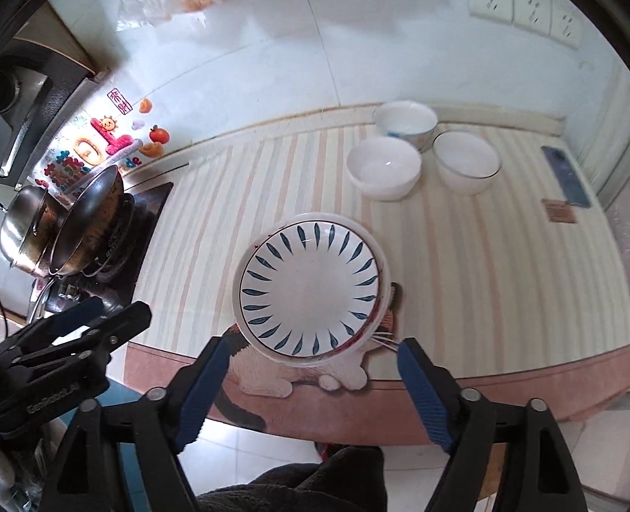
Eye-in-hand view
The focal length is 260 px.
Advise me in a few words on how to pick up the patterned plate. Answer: Grip the rim gently and keep level.
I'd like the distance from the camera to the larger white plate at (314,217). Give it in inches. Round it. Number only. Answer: 14
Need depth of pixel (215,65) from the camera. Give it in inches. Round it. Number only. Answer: 15
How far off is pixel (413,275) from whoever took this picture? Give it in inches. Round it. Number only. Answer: 13
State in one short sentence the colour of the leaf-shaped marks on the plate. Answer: The leaf-shaped marks are dark blue.
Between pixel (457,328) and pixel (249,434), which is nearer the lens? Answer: pixel (457,328)
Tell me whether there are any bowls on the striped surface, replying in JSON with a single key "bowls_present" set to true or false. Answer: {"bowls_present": true}
